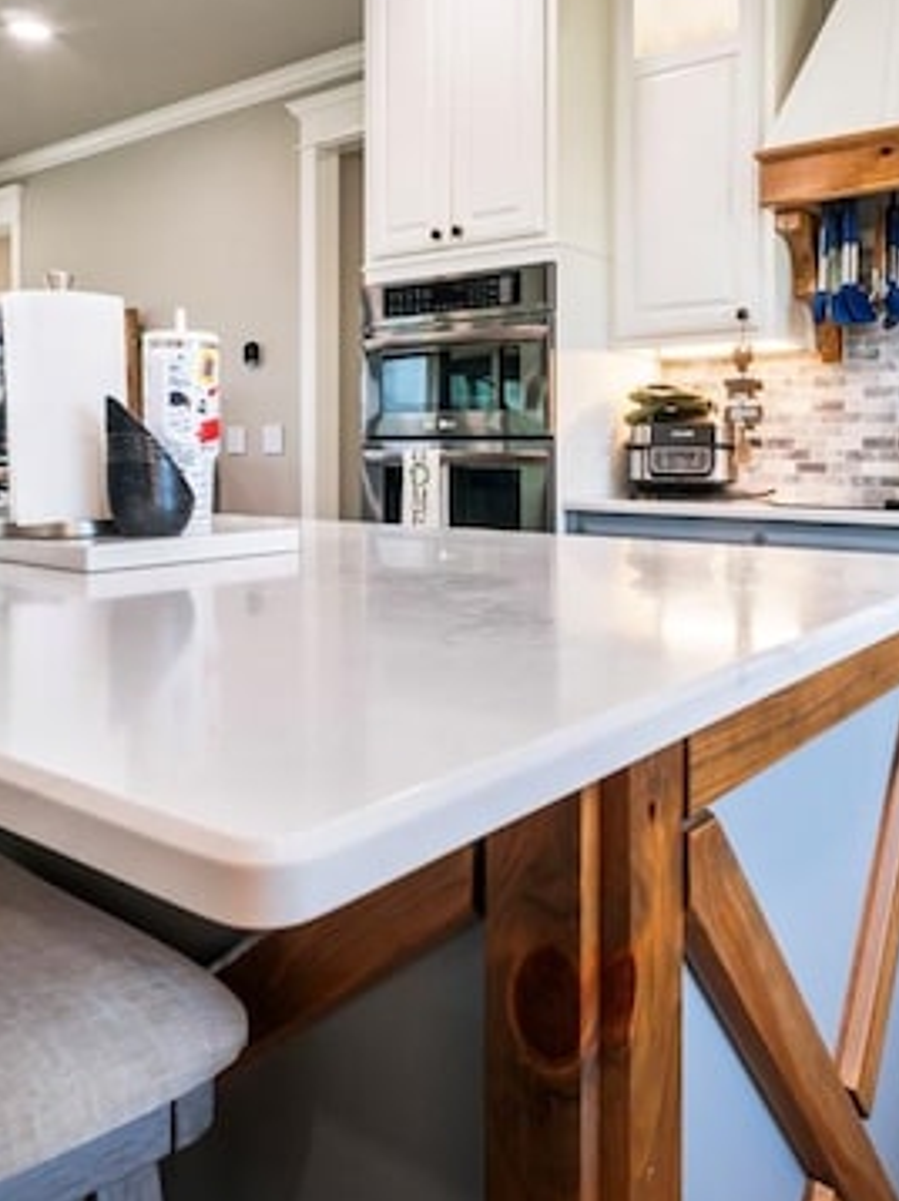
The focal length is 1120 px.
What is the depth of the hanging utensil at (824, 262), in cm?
309.6
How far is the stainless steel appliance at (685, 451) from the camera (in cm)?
322.3
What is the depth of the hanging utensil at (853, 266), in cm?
305.7
